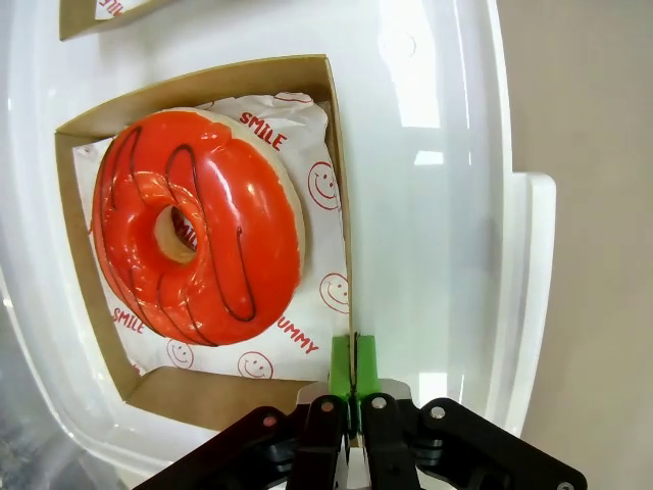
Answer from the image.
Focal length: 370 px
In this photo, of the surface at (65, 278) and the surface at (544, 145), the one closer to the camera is the surface at (544, 145).
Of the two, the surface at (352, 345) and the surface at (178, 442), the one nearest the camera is the surface at (352, 345).
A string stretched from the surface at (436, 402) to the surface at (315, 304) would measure 67mm.
